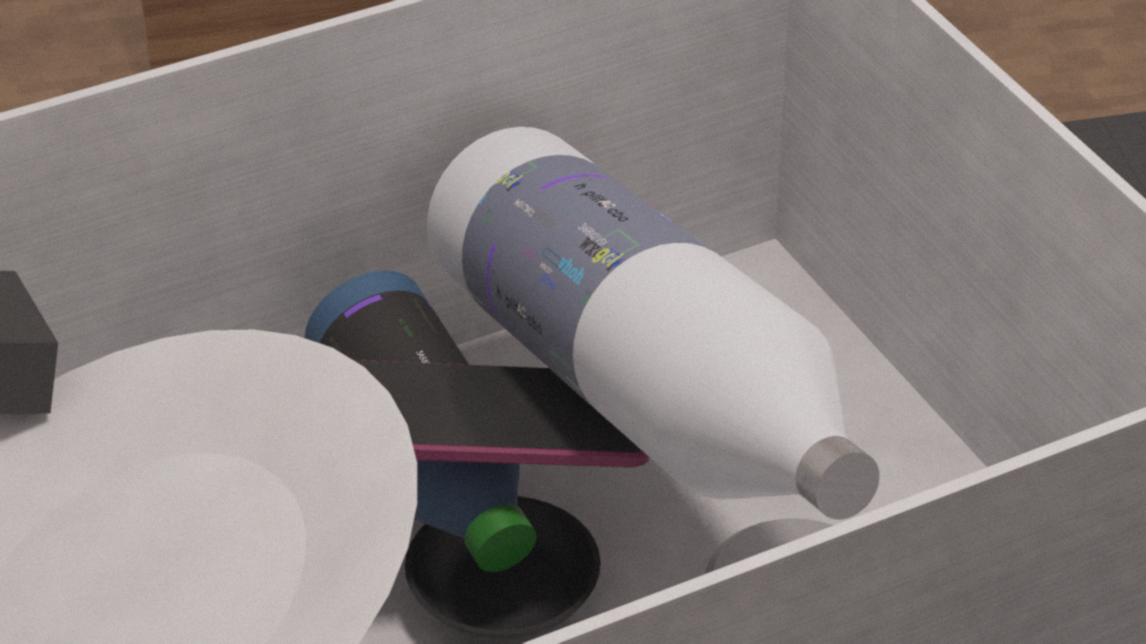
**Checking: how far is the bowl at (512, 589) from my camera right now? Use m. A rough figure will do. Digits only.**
1.3

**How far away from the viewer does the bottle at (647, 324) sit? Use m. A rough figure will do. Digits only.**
1.2

